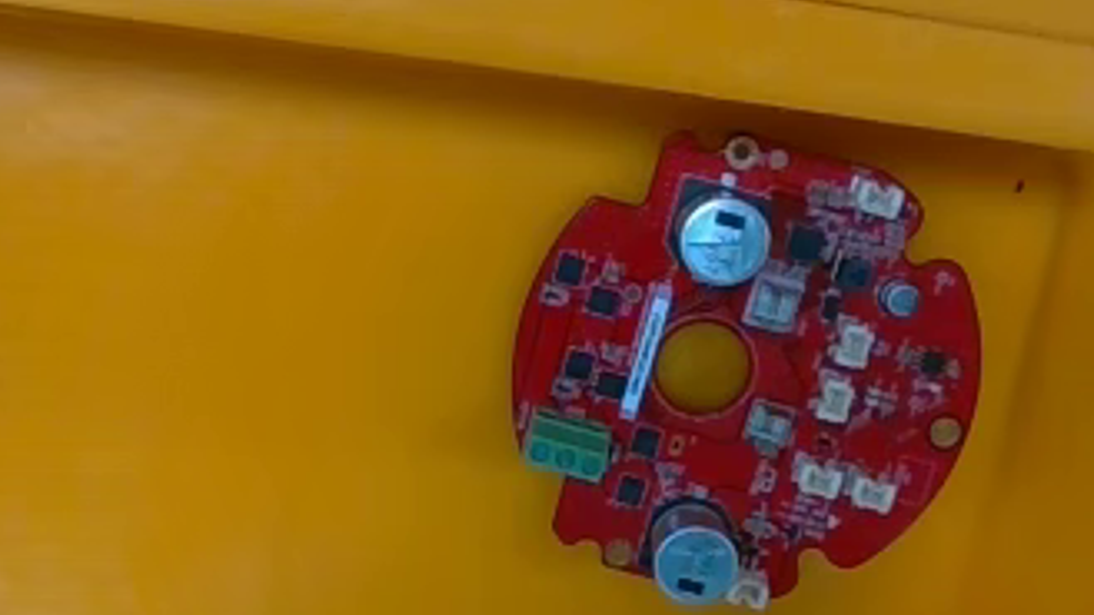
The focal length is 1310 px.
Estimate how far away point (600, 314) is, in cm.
25.8
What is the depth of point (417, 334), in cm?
26.1
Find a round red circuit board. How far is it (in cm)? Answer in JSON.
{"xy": [856, 387], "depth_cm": 26.0}
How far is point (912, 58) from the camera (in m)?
0.188
